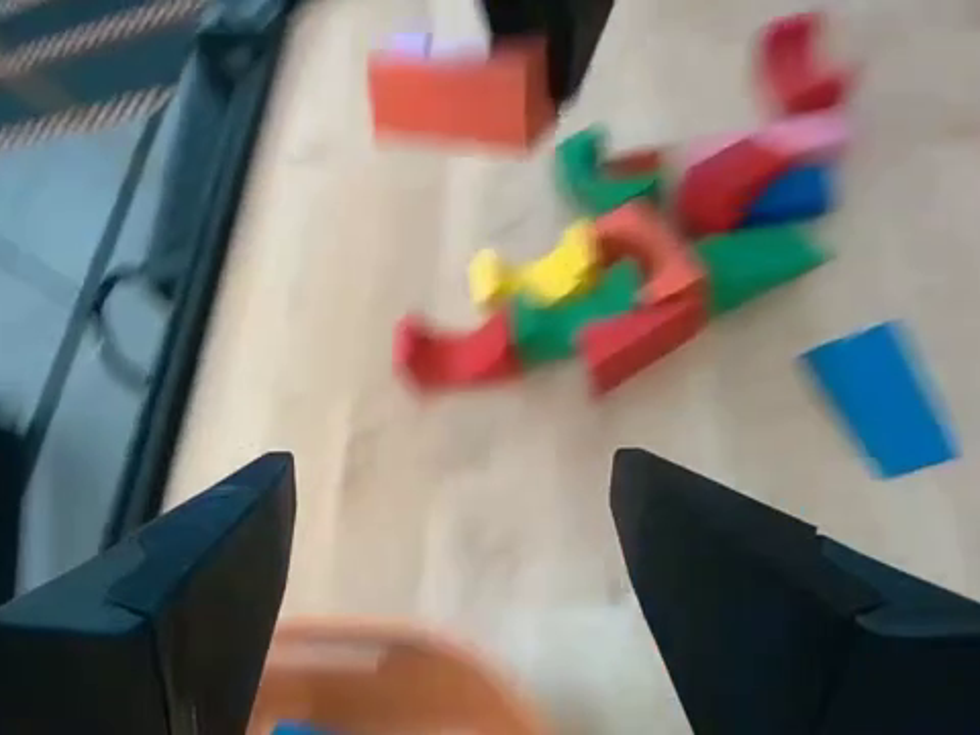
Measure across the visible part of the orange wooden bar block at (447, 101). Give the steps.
Physical size ≈ 6.2 cm
Opposite edges: (371, 108), (548, 92)
Size in pixels = sqrt((548 - 371)^2 + (108 - 92)^2) = 178 px
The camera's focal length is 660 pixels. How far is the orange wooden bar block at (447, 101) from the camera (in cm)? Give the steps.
Depth = focal length * physical size / size in pixels = 660 * 6.2 / 178 = 23.0 cm
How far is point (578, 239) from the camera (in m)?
0.343
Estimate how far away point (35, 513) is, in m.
1.508
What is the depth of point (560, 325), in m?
0.338
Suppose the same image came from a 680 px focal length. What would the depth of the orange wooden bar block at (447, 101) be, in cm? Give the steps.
Depth = focal length * physical size / size in pixels = 680 * 6.2 / 178 = 23.7 cm
